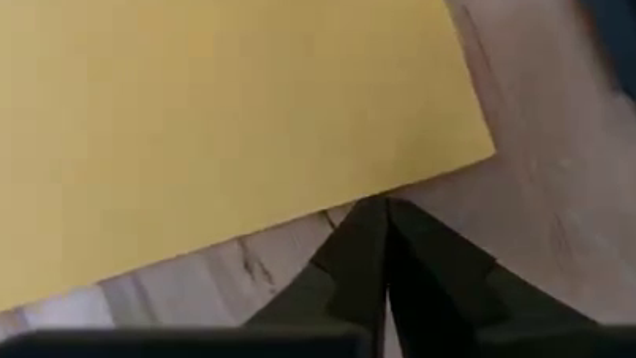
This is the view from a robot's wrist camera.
<question>Depth of point x=176, y=26 from the viewer?</question>
<answer>approximately 0.113 metres</answer>
<question>Estimate the distance between the camera and point x=429, y=146.</question>
<answer>approximately 0.101 metres</answer>
<question>Camera-to-point x=287, y=138 range?</question>
<answer>approximately 0.110 metres</answer>
<question>Work out how much farther point x=227, y=205 lies from the camera than point x=543, y=70 does.</question>
<answer>approximately 0.026 metres</answer>
